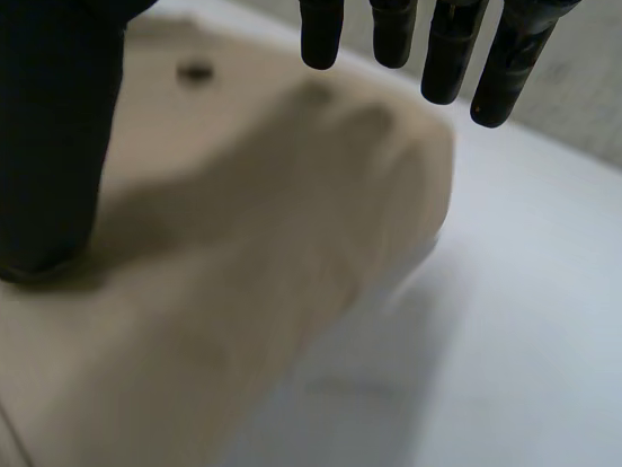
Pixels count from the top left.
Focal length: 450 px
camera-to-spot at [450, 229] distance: 12.1 inches.
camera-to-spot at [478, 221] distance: 13.0 inches.
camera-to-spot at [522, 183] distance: 16.9 inches.
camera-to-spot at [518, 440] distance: 7.2 inches.
